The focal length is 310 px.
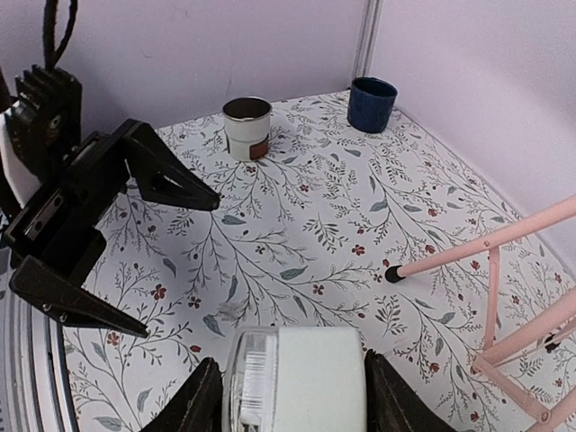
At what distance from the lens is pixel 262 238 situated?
38.8 cm

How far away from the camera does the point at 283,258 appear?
36.9 cm

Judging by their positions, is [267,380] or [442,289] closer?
[267,380]

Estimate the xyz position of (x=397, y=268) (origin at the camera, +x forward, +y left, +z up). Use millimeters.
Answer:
(334, -124, -63)

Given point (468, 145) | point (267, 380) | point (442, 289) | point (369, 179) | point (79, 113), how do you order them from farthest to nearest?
1. point (468, 145)
2. point (369, 179)
3. point (442, 289)
4. point (79, 113)
5. point (267, 380)

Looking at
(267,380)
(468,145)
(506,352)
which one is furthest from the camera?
(468,145)

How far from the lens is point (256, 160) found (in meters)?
0.491

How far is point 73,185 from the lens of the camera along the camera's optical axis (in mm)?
151

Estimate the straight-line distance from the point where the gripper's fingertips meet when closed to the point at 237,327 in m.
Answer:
0.230

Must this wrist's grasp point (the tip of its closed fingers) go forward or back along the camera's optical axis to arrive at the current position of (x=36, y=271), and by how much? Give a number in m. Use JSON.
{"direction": "forward", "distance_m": 0.026}

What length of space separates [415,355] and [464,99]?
0.489 m

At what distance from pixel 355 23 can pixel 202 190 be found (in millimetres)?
677

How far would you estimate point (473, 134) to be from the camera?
521 millimetres

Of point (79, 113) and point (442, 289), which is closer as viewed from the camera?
point (79, 113)

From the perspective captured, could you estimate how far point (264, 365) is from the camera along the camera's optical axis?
7.4 centimetres

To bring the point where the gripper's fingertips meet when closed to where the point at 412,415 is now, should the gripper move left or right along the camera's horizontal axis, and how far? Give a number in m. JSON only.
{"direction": "right", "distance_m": 0.028}

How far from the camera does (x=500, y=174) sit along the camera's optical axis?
490 millimetres

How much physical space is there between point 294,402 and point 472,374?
320 mm

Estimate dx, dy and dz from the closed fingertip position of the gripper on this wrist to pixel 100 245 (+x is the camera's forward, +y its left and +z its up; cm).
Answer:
(9.5, 13.5, 3.0)

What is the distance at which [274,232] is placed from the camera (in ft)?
1.295

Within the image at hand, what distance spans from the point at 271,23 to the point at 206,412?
2.218 feet

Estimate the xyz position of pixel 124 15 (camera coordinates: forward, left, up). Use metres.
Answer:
(0.421, 0.299, 0.359)

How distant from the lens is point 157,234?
0.379 metres

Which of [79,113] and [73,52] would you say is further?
[73,52]

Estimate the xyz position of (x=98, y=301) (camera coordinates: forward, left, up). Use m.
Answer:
(0.132, 0.098, -0.045)

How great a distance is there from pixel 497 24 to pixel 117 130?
0.595 meters
